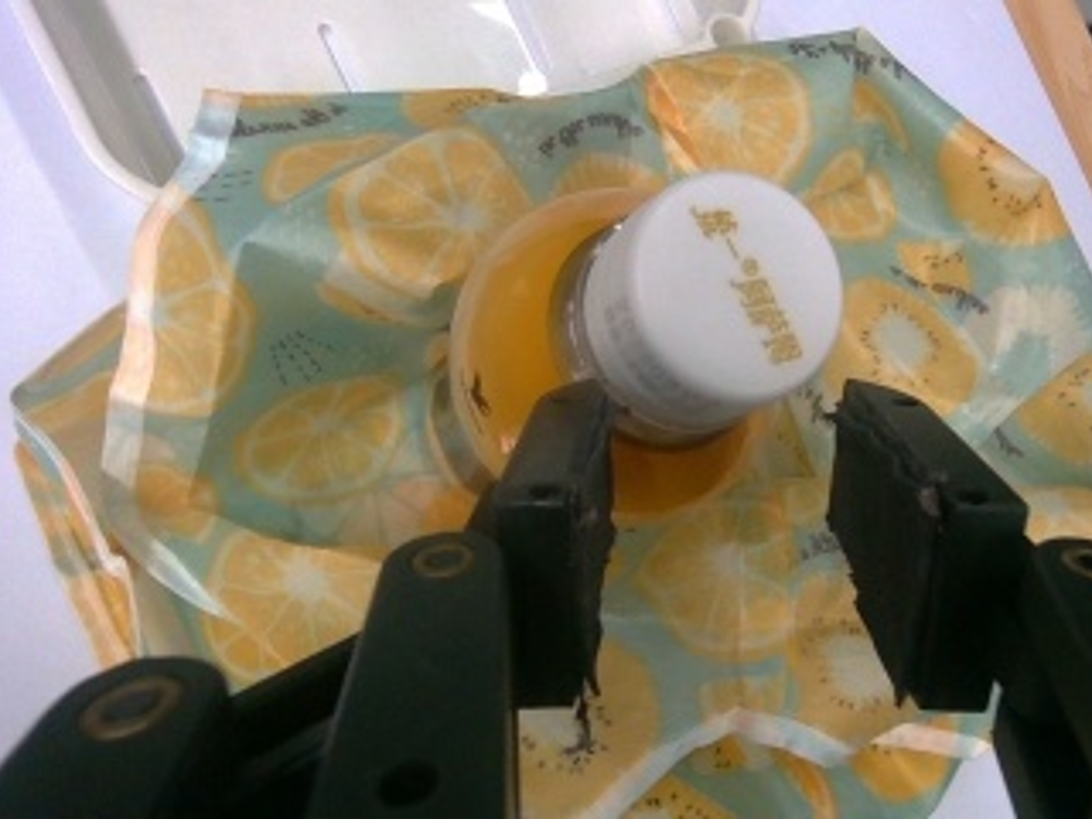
To grasp the cap, what opening width is needed?
It measures about 1.2 in.
What is the depth value of the cap?
Its depth is about 3.1 in.
Now determine: the cloth or the bottle, which is farther from the camera?
Looks like the cloth.
Please estimate how far the cloth at [302, 445] lies from the cap at [714, 298].
That's roughly 6.8 in.
